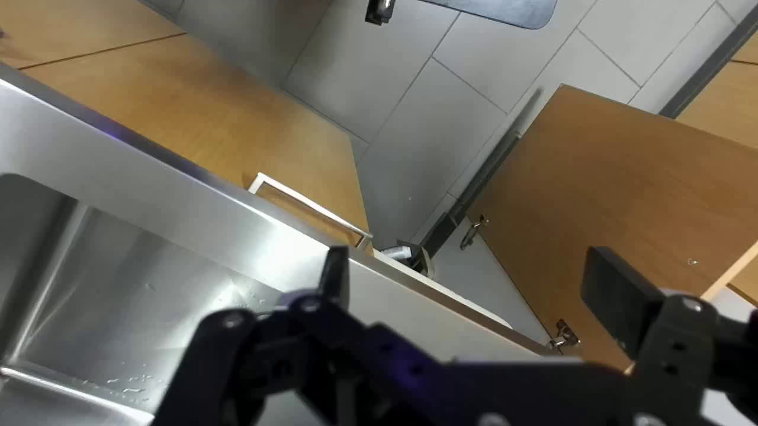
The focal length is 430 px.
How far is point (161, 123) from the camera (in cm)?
55.9
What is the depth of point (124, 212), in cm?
42.1
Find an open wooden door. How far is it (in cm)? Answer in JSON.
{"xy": [622, 195], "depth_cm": 88.8}
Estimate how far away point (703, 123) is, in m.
1.220
